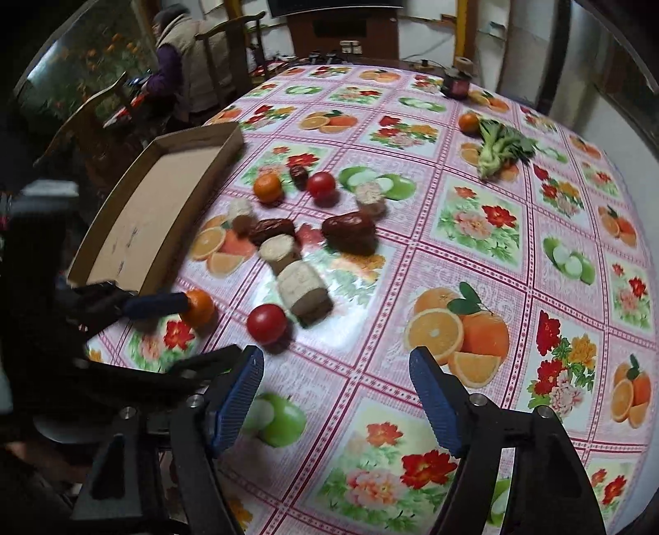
Prompt: Tell me: the spot at pixel x=169, y=268 or the spot at pixel x=473, y=257, which is nearer the camera?
Response: The spot at pixel x=473, y=257

Prompt: Let me check the distance from the spot at pixel x=536, y=318 to the spot at pixel x=332, y=465. Use centimeters. A rough figure will do. Say it as you would aloud.
Response: Twenty-one centimetres

Prompt: For the log: distance between the spot at pixel x=473, y=257 and the spot at pixel x=169, y=268, in centimeters? A rough figure will do. Say it as you would aloud.
Response: Thirty-one centimetres

Prompt: Depth estimate for the spot at pixel x=332, y=465, please. Use centimeters. A rough figure will do. Say it as you would aloud.
Response: Fifteen centimetres

Prompt: The spot at pixel x=230, y=353 vs the spot at pixel x=372, y=193: is the first one nearer the camera? (yes/no)
Response: Yes

